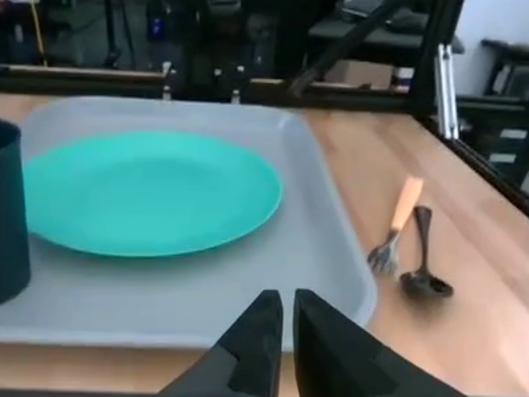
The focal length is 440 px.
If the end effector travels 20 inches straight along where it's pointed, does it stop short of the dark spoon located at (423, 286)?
no

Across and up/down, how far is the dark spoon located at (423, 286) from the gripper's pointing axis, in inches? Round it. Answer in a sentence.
Move the gripper 5 inches right and 4 inches down.

